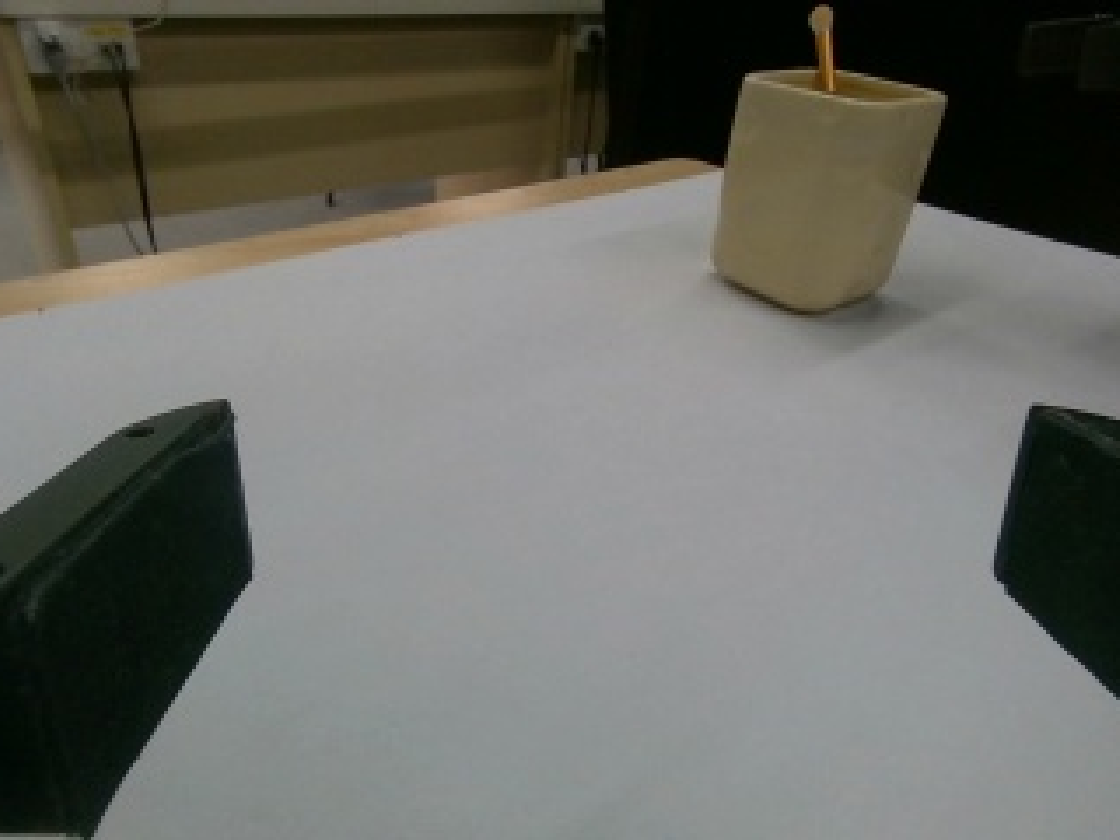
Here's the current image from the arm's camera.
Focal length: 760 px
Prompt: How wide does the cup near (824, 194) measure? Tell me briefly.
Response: Probably around 10.2 centimeters.

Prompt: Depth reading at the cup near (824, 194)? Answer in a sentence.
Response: The depth is 37.4 centimeters.

